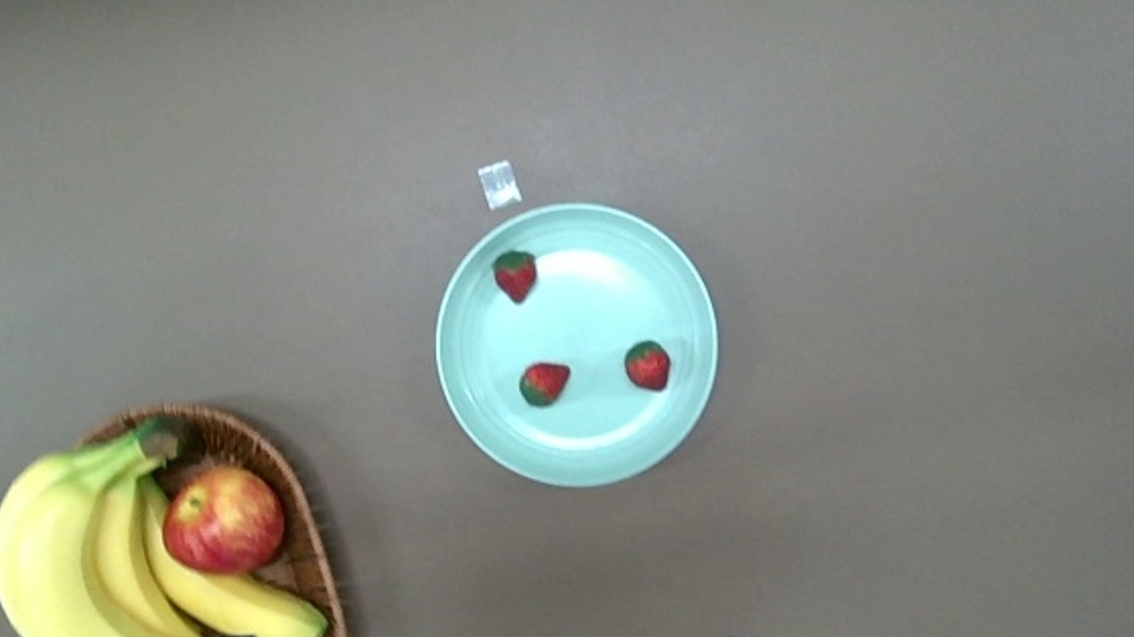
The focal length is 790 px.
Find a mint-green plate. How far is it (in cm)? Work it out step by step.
Position in the image: (615, 287)
Opposite edges: (577, 203), (577, 485)
Size in pixels = 485 − 203 = 282 px
Actual size ≈ 20.0 cm
Depth = focal length × actual size ÷ size in pixels = 790 × 20.0 ÷ 282 = 56.0 cm
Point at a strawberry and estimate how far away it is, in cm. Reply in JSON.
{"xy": [648, 364], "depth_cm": 54.3}
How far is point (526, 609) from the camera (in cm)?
59.1
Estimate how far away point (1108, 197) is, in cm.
55.0
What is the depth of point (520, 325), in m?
0.572
